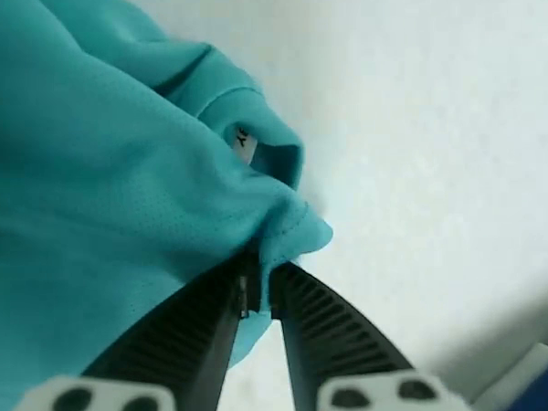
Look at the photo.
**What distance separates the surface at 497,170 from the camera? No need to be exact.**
The depth is 13 cm.

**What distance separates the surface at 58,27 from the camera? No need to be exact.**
The depth is 11 cm.

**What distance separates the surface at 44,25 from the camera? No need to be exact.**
The depth is 11 cm.

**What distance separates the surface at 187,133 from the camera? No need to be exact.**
The depth is 12 cm.

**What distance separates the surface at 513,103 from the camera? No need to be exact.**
The depth is 12 cm.

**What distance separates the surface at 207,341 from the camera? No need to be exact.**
The depth is 9 cm.

